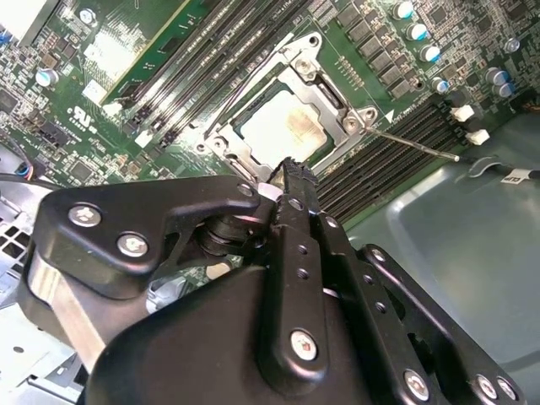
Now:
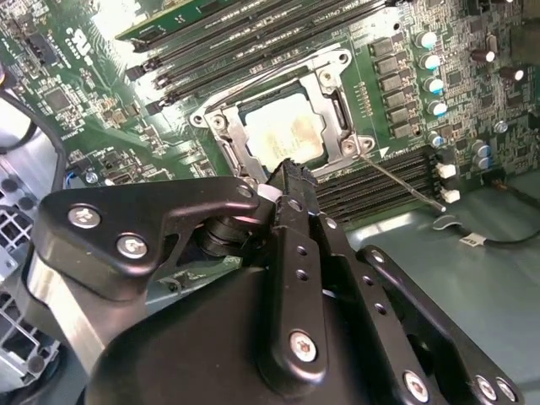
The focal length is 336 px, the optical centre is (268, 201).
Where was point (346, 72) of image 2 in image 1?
[321, 53]
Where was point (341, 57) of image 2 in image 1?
[311, 41]
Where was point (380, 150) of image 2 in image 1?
[386, 116]
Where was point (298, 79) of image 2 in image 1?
[276, 78]
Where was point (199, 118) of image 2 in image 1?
[201, 146]
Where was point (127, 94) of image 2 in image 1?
[134, 147]
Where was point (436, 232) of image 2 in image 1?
[475, 179]
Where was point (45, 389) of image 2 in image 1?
out of view
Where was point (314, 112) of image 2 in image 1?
[303, 103]
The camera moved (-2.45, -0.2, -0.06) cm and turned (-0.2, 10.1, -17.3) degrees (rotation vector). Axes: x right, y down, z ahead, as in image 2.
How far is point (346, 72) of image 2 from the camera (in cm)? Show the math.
Same point in image 1: (321, 53)
Lens distortion: small
Corrected for the turn = (321, 53) rotated by (0.2, -10.1, 17.3) degrees = (303, 68)
Disparity in x = 303 - 346 = -43 px
Pixels from centre = 303 - 268 = 35 px
Depth = (focal length · move right - pixels from centre · move ahead) / disparity = (336 · (-2.45) - 35 · (-0.06)) / (-43) = (-823.2 - (-2.1)) / (-43) = -821.1 / (-43) = 19.1 cm
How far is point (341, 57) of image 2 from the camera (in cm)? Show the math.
Same point in image 1: (311, 41)
Lens distortion: small
Corrected for the turn = (311, 41) rotated by (0.2, -10.1, 17.3) degrees = (297, 54)
Disparity in x = 297 - 341 = -44 px
Pixels from centre = 297 - 268 = 29 px
Depth = (focal length · move right - pixels from centre · move ahead) / disparity = (336 · (-2.45) - 29 · (-0.06)) / (-44) = (-823.2 - (-1.74)) / (-44) = -821.46 / (-44) = 18.7 cm
